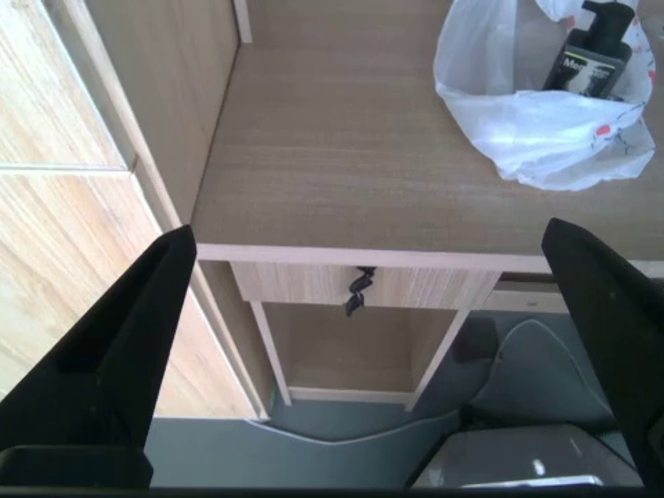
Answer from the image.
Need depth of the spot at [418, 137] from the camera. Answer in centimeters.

52.5 cm.

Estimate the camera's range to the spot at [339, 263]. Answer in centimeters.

44.4 cm.

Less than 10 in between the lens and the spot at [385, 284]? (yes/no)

No.

